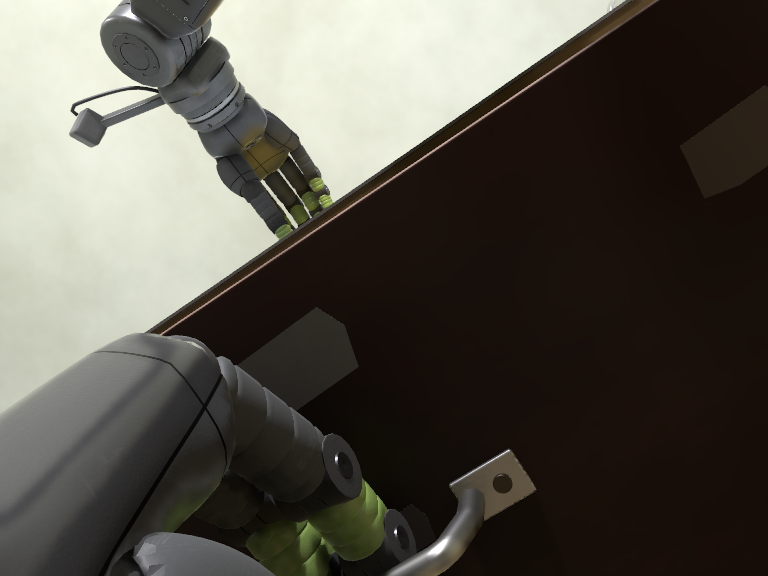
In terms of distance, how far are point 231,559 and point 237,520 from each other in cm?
7.1

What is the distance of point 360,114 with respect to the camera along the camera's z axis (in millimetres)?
1007

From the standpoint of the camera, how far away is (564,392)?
0.611ft

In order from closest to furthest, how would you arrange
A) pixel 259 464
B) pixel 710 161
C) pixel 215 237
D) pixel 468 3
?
pixel 259 464 → pixel 710 161 → pixel 468 3 → pixel 215 237

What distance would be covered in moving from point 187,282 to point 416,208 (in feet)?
3.014

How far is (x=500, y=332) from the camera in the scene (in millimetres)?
186

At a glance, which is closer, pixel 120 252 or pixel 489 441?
pixel 489 441

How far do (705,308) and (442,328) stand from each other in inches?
2.56

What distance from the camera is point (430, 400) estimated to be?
0.624ft

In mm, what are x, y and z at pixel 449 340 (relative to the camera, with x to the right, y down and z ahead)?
(17, 13, 188)

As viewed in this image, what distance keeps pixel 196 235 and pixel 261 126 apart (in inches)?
16.39

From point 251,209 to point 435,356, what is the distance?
2.888 feet

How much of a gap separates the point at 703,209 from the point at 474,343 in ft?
0.212

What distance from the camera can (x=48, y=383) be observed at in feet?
0.383

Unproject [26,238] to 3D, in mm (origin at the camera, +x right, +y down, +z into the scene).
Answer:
(-526, -73, 1076)

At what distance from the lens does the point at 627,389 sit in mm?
184

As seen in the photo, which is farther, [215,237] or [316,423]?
[215,237]

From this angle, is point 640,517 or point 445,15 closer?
point 640,517

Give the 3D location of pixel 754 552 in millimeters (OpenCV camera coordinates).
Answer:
(94, 67, 185)

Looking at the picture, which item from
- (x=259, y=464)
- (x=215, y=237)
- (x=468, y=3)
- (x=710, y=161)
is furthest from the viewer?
(x=215, y=237)

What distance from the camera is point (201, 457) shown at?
117 mm

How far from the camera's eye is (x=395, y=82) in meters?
0.997

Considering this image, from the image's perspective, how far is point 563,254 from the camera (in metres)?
0.183
